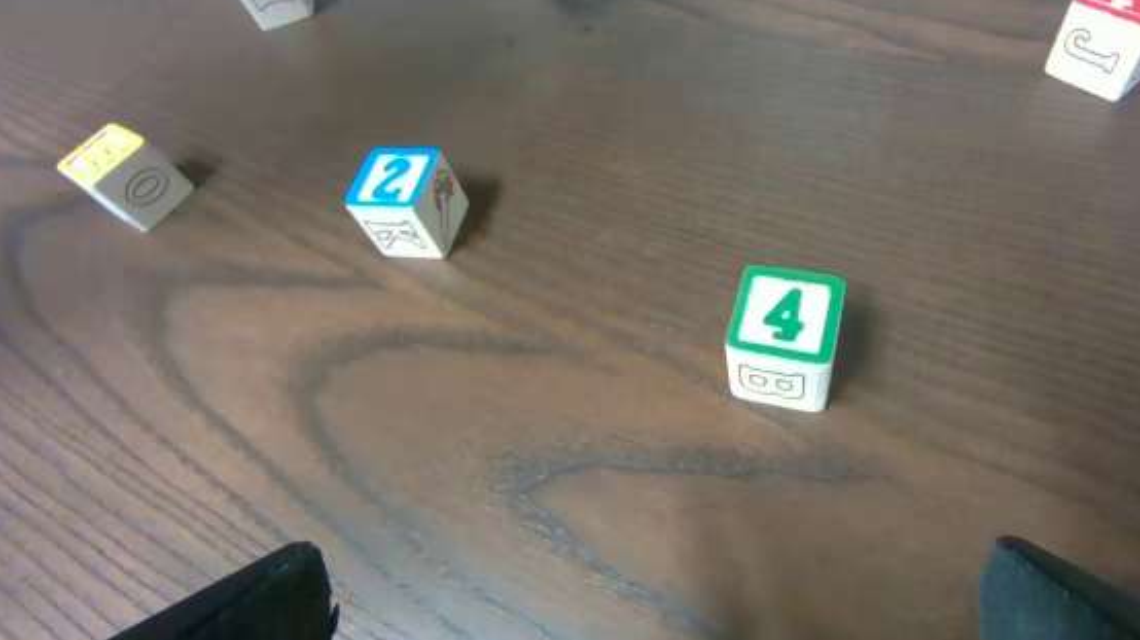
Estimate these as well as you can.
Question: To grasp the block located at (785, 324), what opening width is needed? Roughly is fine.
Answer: Approximately 3 cm

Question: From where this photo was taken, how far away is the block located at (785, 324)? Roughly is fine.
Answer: Approximately 19 cm

